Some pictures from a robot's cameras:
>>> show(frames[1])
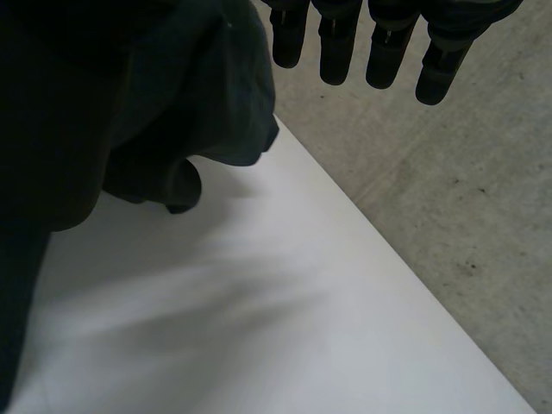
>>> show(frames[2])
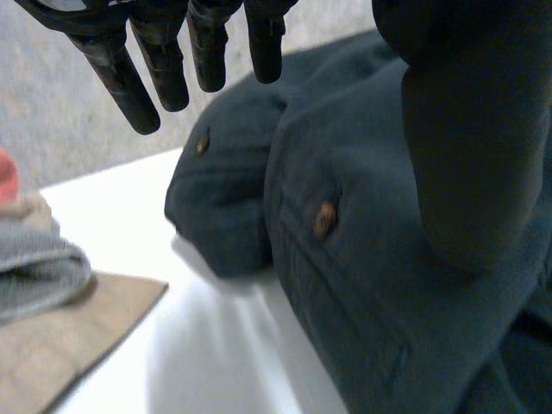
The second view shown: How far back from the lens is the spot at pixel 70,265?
10.8in.

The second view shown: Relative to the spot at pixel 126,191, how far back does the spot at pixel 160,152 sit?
6.1in.

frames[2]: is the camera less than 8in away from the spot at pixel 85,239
No.

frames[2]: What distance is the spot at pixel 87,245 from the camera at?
16.6in.

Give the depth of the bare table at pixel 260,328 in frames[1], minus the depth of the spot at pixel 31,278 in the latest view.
2.7in.

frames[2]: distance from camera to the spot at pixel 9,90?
22.2in.

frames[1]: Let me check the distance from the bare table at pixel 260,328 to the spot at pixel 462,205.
15.3in.

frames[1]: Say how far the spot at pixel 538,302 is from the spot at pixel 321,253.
12.3in.

